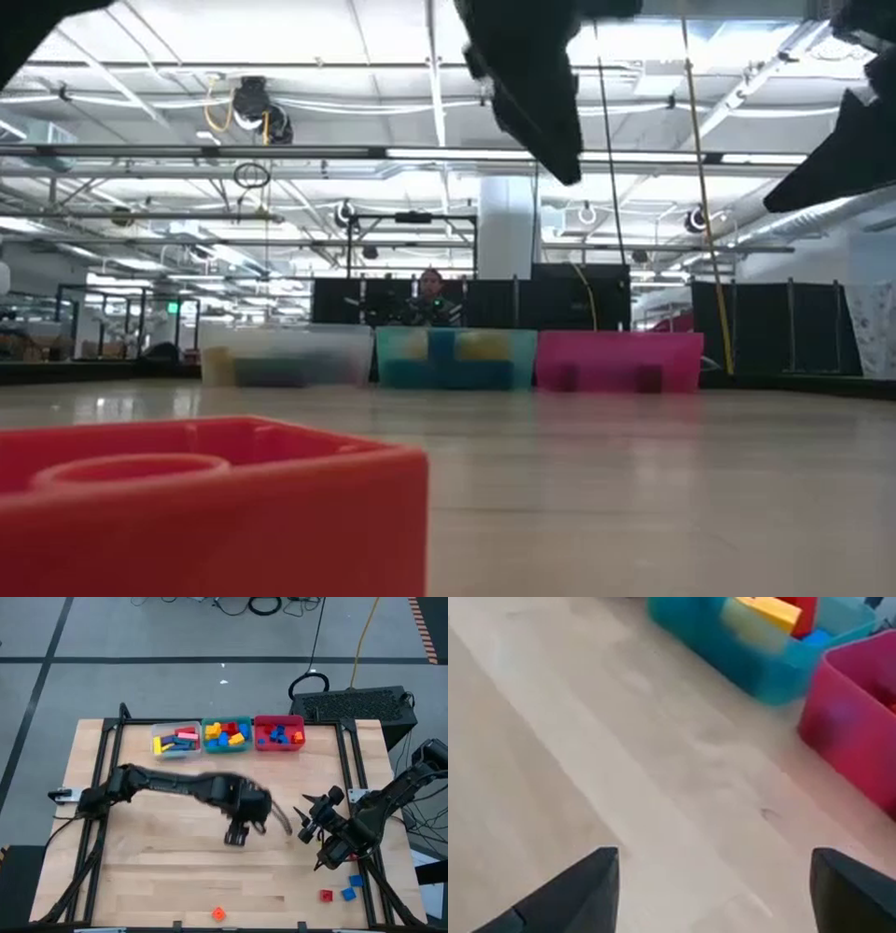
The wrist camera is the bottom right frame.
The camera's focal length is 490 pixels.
Which is farther away in this picture, pixel (821,909) or the red bin @ (893,755)? Tell me briefly.
The red bin @ (893,755) is further away.
depth of the teal bin @ (702,619)
I need it in inches. Tell me briefly.
Roughly 16.4 inches from the viewpoint.
The teal bin @ (702,619) and the red bin @ (893,755): distance in inches? Tell me briefly.
Around 7.5 inches.
Range to pixel (665,827) in inches? Tell me briefly.
11.5 inches or so.
When you look at this picture and think about how far things are from the camera, which would you say is nearer, pixel (621,635) or pixel (621,694)? Tell me briefly.
It's pixel (621,694).
